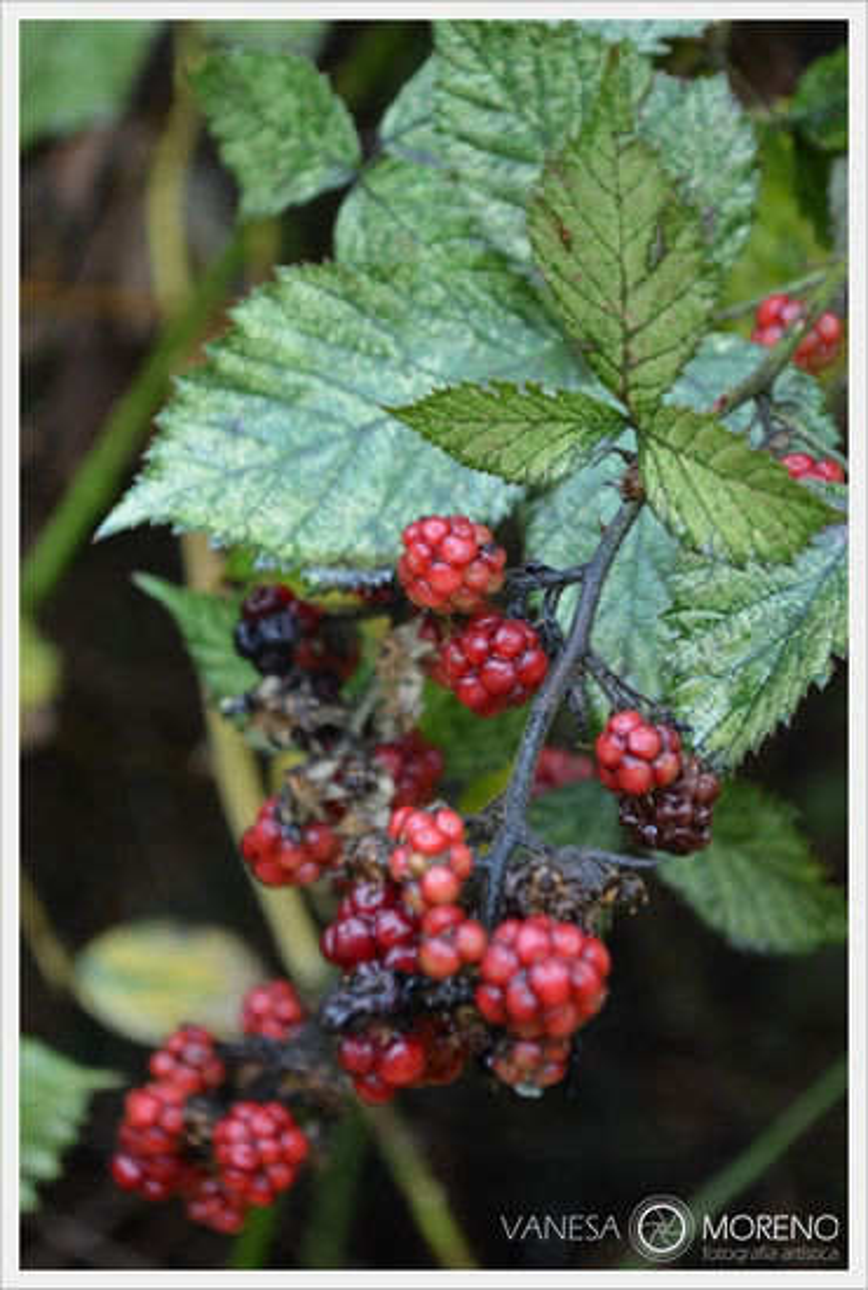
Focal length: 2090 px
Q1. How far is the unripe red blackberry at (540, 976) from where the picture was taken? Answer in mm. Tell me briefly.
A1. Around 204 mm.

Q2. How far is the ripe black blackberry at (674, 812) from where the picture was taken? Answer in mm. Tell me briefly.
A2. Around 224 mm.

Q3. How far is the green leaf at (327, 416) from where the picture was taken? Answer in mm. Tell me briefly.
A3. Around 266 mm.

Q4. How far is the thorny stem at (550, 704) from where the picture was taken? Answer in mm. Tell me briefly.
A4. Around 219 mm.

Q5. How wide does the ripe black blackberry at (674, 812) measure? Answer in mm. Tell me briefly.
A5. Something like 11 mm.

